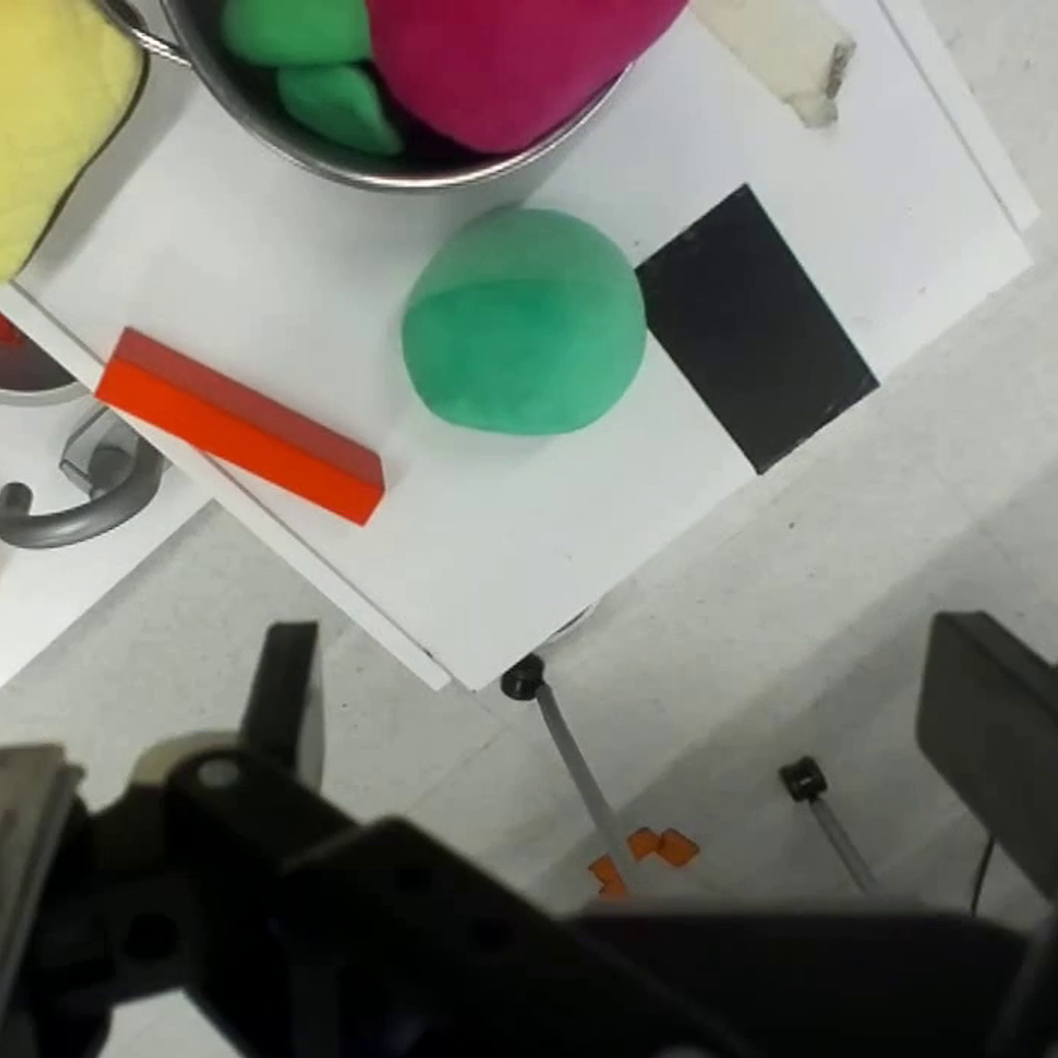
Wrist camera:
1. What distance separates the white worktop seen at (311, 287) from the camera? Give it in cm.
33.7 centimetres
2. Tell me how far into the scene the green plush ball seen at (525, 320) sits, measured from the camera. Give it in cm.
28.9 centimetres
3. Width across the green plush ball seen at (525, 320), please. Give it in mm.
66 millimetres
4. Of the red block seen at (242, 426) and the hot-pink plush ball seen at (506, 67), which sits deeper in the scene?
the red block
